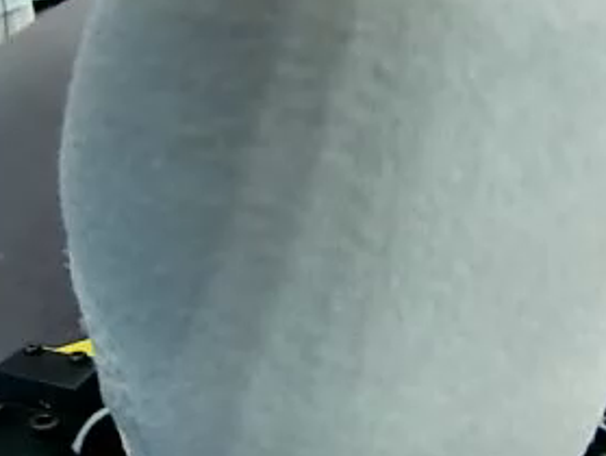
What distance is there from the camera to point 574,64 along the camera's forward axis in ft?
0.117

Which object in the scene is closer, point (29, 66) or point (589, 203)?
point (589, 203)

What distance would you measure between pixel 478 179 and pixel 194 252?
0.028m

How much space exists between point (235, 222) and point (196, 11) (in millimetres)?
20

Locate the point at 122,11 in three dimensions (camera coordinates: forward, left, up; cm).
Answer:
(4.1, 1.9, 2.1)

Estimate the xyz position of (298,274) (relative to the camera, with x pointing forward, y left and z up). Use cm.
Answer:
(4.2, 0.0, -0.4)

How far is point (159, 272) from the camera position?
0.151 feet

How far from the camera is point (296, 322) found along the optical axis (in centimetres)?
4.3

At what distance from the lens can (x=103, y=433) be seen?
0.225 feet

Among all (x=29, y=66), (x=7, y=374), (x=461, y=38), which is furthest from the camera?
(x=29, y=66)

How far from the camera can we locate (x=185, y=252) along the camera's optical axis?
0.045m

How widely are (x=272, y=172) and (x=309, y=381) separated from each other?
2.0cm

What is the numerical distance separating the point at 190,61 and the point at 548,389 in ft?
0.171

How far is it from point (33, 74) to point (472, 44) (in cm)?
44.9

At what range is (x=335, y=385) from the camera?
0.043 meters

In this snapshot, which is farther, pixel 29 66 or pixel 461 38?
pixel 29 66

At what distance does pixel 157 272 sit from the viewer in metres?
0.046

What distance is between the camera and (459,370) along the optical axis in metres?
0.043

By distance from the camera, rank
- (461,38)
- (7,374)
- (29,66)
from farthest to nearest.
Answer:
(29,66)
(7,374)
(461,38)

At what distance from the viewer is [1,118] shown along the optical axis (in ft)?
0.962

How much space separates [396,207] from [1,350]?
0.160m

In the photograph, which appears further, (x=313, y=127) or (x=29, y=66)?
(x=29, y=66)

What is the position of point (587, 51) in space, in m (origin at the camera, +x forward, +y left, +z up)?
(0.036, -0.028, 0.016)
